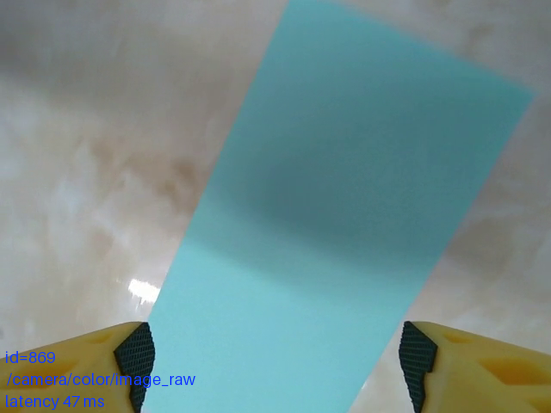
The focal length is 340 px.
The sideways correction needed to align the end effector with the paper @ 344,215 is 1.1 in to the right.
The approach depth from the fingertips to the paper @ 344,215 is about 2.0 in.
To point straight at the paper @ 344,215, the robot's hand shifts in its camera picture up.
